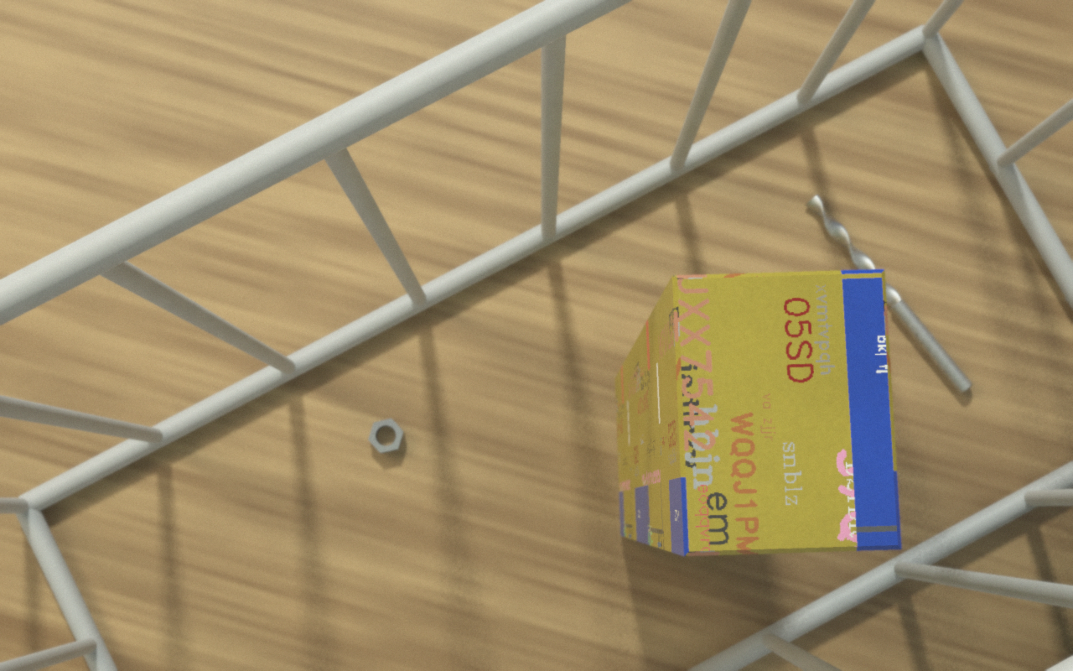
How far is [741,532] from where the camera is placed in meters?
0.24

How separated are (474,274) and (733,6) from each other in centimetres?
16.1

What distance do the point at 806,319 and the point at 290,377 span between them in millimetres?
228

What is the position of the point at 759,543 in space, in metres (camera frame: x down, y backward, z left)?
(0.035, -0.243, -0.038)

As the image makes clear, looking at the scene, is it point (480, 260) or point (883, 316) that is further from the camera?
point (480, 260)

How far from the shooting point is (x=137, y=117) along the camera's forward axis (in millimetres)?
457

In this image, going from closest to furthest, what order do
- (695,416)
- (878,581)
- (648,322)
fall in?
(695,416), (648,322), (878,581)

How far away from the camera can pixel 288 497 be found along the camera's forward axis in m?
0.44

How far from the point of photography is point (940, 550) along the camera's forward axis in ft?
1.42

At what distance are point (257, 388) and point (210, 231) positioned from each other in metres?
0.05

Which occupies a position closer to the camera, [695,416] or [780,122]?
[695,416]

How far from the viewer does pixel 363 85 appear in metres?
0.46

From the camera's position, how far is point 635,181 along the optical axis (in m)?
0.45

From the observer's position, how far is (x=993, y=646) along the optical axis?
1.430 ft

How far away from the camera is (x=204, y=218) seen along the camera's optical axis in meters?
0.25

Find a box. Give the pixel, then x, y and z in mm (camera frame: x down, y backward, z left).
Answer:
(760,417), at (14, -246, -38)

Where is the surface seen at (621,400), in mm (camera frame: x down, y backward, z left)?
(19, -413, -24)

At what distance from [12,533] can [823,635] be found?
0.25 metres
